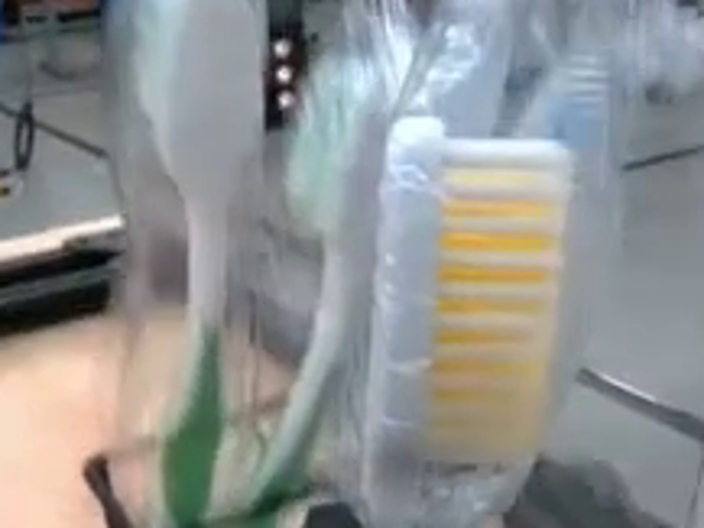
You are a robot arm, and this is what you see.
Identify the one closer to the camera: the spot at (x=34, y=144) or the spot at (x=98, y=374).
the spot at (x=98, y=374)
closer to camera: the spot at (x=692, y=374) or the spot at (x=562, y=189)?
the spot at (x=562, y=189)
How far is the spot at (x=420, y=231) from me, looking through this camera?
9.6 cm
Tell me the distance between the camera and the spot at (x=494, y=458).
9.7 cm
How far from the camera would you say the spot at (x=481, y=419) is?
9.6 cm
